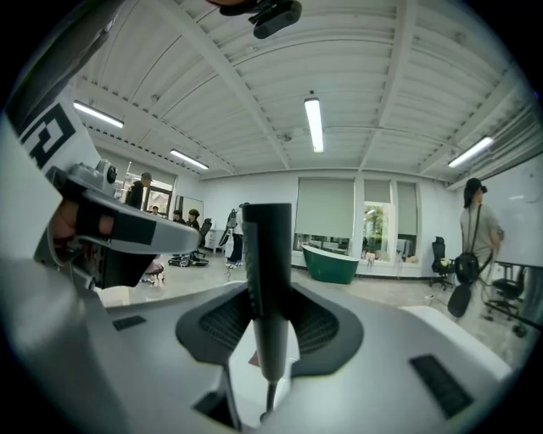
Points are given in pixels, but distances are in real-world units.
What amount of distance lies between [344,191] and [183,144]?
4.305m

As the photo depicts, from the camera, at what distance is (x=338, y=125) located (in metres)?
1.630

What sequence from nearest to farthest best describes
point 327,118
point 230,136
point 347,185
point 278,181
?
point 327,118
point 230,136
point 347,185
point 278,181

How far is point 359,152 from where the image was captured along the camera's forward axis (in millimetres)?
2382

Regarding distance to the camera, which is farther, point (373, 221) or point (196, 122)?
point (373, 221)

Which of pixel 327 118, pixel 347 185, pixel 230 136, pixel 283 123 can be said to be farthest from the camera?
pixel 347 185

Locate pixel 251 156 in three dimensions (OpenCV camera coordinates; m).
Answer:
(-0.569, -1.704, 3.249)

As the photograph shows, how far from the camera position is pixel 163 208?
3.857m

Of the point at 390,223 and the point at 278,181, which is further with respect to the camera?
the point at 278,181

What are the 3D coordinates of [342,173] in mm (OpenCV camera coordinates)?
(1854, -1225, 3072)

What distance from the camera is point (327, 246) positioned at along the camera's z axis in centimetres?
317.1

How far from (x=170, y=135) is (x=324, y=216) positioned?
14.038 feet

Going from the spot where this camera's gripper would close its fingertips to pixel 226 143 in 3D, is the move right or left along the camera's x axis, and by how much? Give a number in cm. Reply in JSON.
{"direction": "left", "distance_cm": 107.7}

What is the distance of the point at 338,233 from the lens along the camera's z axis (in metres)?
3.074

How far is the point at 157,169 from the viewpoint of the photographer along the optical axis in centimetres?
346.5

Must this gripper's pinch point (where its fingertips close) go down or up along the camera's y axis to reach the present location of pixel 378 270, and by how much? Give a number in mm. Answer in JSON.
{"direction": "down", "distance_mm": 1178}

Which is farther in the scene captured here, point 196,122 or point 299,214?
point 299,214

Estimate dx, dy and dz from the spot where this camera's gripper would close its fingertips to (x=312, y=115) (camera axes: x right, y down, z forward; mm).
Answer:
(540, -1436, 1294)

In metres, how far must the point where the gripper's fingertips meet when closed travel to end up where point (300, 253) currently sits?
3.358

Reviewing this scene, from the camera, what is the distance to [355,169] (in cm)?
291.7

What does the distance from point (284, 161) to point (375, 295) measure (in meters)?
3.441

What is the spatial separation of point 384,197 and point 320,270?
2.500 metres

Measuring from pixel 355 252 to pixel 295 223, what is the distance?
1.702 m

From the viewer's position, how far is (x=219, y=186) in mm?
4558

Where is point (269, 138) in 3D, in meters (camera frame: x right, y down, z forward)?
(-0.061, -1.531, 2.201)

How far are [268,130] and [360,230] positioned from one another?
2.999 metres

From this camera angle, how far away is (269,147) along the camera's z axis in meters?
2.769
